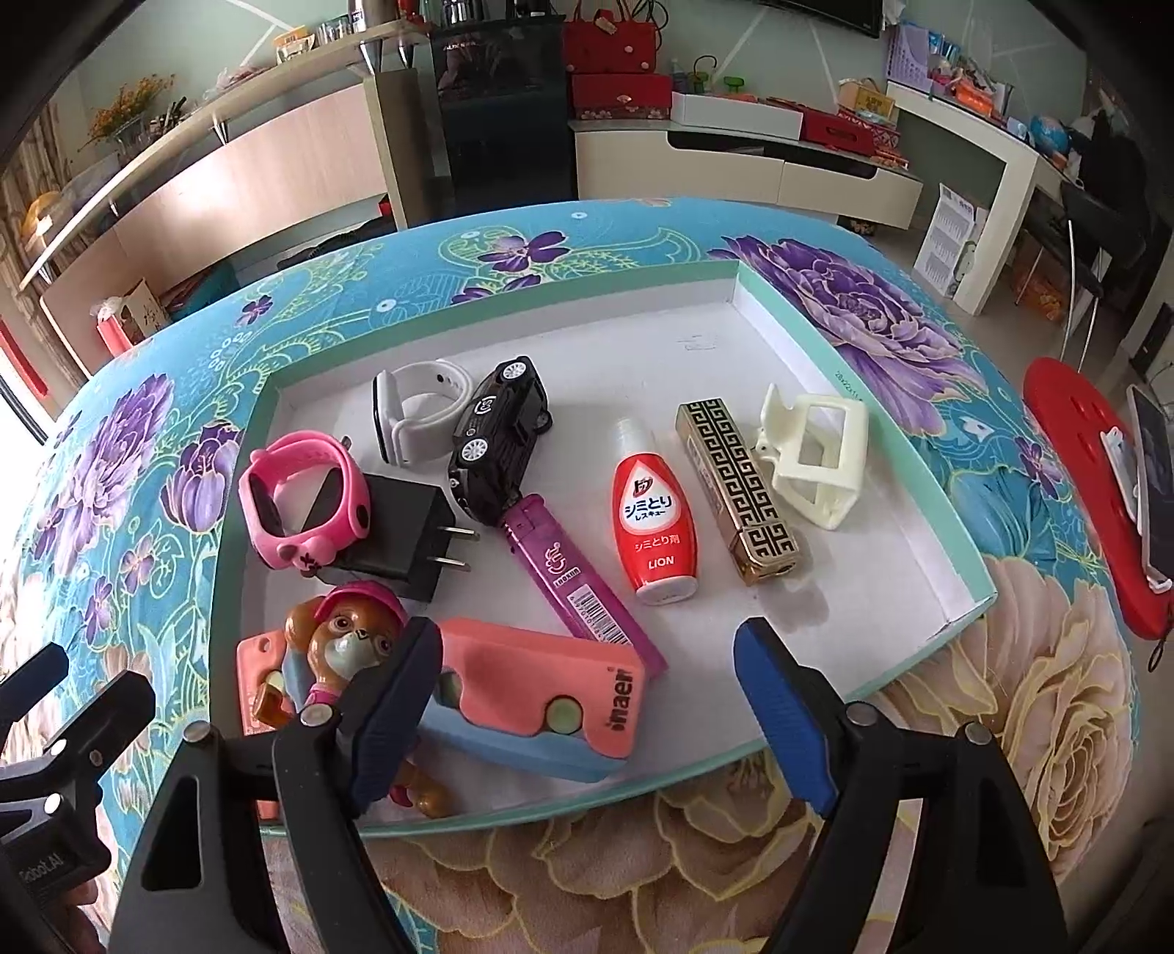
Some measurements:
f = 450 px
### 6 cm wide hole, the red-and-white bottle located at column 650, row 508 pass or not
Yes

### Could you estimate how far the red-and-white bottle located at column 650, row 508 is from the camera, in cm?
Approximately 15.4 cm

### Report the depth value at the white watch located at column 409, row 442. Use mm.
Approximately 174 mm

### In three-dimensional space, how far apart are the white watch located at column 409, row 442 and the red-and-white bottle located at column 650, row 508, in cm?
Approximately 10.0 cm

